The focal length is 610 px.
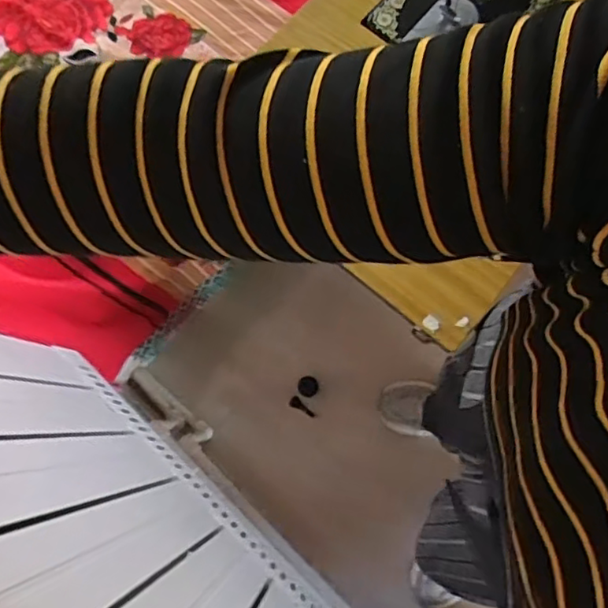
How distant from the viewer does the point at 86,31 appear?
3.518ft

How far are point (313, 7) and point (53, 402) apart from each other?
57.1 cm

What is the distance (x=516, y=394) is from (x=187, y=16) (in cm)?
100.8

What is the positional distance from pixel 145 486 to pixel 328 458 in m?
1.014

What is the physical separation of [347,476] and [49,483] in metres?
1.184

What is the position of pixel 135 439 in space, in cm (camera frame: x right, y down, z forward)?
(-20.3, 15.9, 79.9)

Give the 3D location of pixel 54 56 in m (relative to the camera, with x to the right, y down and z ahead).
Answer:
(-0.431, -0.437, 1.051)

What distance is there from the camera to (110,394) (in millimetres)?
863

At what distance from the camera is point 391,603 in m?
1.356

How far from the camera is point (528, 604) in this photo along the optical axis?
0.938 ft

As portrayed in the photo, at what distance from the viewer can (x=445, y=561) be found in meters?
0.814

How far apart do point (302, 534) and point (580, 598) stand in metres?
1.266

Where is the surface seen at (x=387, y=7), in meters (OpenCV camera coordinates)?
(0.112, -0.396, 0.759)

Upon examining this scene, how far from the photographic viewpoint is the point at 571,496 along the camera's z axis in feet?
0.855

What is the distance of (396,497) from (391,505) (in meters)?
0.031

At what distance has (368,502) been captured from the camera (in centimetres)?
158.3

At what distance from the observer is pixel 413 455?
5.472 ft

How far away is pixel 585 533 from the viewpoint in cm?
25.7
